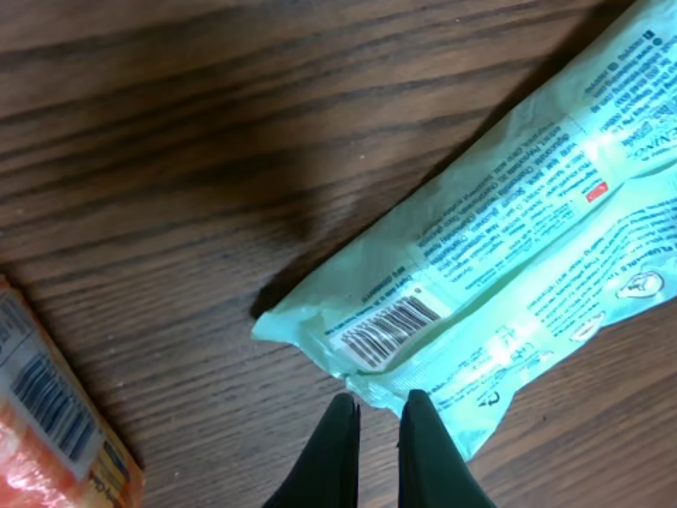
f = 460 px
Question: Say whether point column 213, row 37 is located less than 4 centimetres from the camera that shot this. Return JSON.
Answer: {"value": false}

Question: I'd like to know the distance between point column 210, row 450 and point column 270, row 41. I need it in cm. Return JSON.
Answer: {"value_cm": 11.6}

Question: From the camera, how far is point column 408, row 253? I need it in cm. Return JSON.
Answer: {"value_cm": 10.8}

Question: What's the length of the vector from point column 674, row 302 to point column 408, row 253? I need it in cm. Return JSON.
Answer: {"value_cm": 11.5}

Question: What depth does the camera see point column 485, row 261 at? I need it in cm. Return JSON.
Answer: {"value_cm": 10.6}

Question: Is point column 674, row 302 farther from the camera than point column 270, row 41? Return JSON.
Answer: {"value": true}

